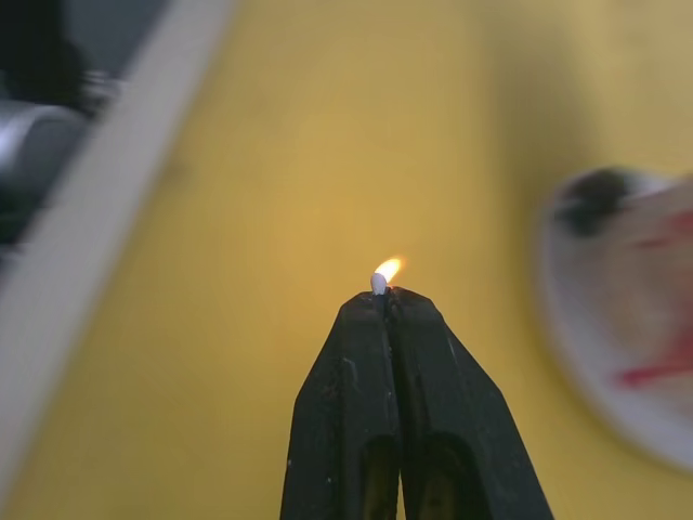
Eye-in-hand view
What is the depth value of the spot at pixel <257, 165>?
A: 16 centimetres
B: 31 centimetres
A
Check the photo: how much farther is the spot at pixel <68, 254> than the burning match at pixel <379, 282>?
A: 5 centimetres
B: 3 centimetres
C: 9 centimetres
B
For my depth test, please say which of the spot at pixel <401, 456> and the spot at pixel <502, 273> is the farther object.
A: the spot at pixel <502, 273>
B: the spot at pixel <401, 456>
A
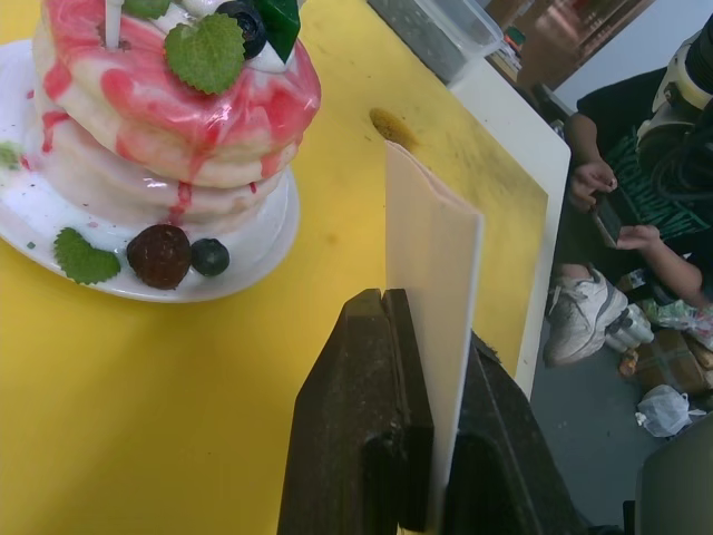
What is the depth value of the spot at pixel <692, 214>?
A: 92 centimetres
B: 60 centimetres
A
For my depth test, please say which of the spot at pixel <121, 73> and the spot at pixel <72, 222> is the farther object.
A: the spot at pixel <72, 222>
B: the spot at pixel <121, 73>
A
